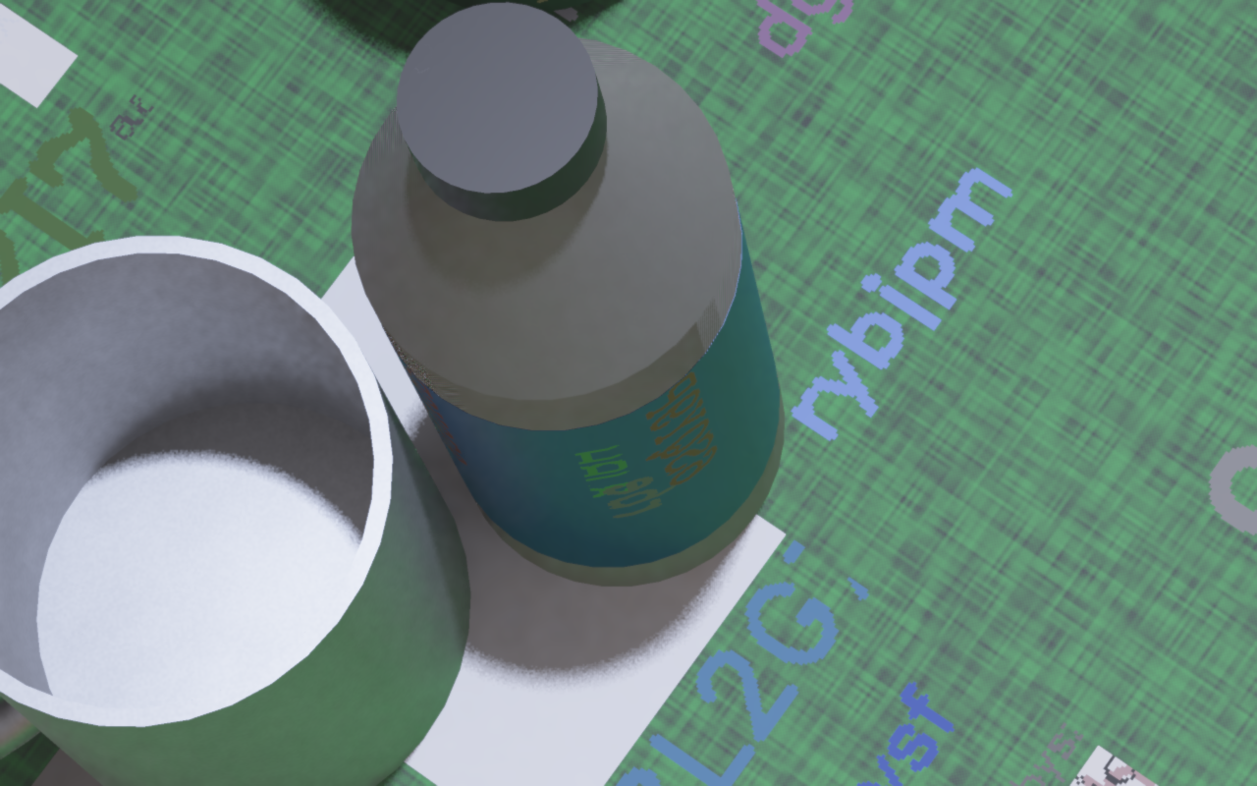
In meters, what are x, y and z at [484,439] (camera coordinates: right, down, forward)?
(-0.024, 0.008, 0.692)

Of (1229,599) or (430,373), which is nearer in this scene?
(430,373)

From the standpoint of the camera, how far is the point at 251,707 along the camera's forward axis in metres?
0.688

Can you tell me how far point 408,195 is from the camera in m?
0.645

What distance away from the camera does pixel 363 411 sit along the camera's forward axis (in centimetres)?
75.8

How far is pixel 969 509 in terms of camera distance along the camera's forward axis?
775 millimetres

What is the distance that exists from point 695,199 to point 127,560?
6.96 inches

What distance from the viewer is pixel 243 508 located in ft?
2.575

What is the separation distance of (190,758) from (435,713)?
74 mm

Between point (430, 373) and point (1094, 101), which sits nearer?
point (430, 373)

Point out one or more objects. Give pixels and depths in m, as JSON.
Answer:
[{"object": "bottle", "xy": [572, 296], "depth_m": 0.644}]

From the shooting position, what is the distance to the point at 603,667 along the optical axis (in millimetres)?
773

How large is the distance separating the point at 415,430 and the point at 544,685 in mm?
56

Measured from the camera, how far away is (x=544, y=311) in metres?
0.645

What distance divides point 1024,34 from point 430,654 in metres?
0.168

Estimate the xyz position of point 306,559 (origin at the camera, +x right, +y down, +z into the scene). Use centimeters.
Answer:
(-6.0, 3.1, 78.1)

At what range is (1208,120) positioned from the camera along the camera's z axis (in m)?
0.791
